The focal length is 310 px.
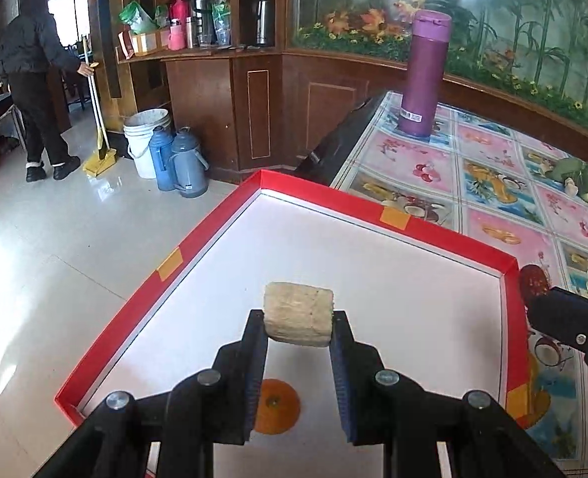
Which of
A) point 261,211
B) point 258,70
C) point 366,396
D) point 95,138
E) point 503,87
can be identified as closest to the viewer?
point 366,396

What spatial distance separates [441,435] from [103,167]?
2.297 m

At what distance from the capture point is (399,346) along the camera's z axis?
0.192 meters

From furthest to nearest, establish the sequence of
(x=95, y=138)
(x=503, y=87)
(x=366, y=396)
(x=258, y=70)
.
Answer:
(x=95, y=138) → (x=258, y=70) → (x=503, y=87) → (x=366, y=396)

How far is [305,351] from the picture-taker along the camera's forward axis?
0.612ft

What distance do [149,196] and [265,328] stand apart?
172.2 cm

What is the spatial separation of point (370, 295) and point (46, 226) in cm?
195.4

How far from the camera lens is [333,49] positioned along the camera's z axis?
1199mm

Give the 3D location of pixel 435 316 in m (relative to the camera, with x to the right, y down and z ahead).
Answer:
(0.107, 0.059, 0.212)

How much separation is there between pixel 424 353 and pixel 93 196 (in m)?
1.991

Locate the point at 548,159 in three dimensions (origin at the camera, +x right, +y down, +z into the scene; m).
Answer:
(0.518, -0.162, 0.452)

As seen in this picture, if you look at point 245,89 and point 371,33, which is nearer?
point 371,33

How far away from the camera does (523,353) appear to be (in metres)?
0.161

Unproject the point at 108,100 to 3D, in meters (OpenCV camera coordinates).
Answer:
(-1.299, -0.966, 1.703)

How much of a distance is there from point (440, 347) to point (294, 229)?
155 millimetres

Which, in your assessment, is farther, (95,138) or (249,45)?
(95,138)

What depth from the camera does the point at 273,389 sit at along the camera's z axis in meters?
0.142

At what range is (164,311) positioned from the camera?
0.200 metres

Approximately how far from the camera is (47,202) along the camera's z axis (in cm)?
158.5

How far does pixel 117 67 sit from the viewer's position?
4.890 ft

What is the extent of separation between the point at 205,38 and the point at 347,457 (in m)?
1.775

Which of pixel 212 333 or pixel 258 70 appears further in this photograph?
pixel 258 70

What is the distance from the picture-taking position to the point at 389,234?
27.0 centimetres
